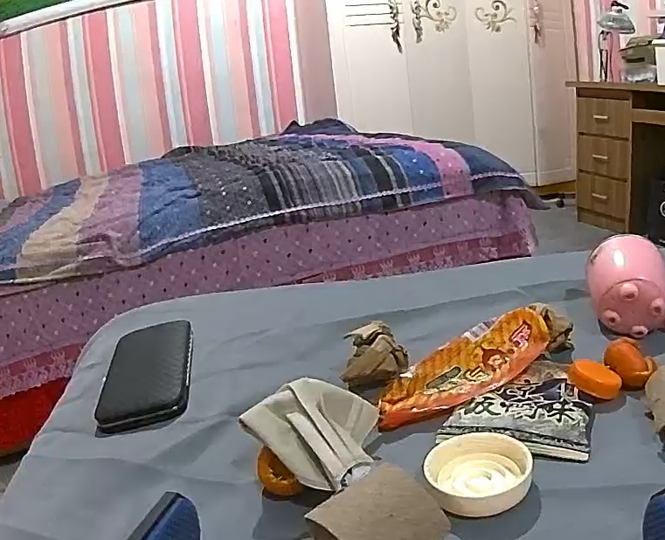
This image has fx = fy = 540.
Input: How far are the used face mask at <314, 433> and the point at <446, 389> from each other, in millimeters? Tell me briefly.
Output: It's about 115mm.
Input: How far is the bed at <174, 228> from me, looking through this camera, in millimeters? Tell me briefly.
Output: The depth is 1210mm.
Input: how far is it the dark wrapper at <523, 416> to the orange snack wrapper at <462, 363>
Use millimeters. Tell me briefly.
Output: They're about 82mm apart.
Input: Is the black case at <145, 372> or the cream lid at <477, 474> the nearer one? Tell me briefly.
Output: Pretty sure it's the cream lid.
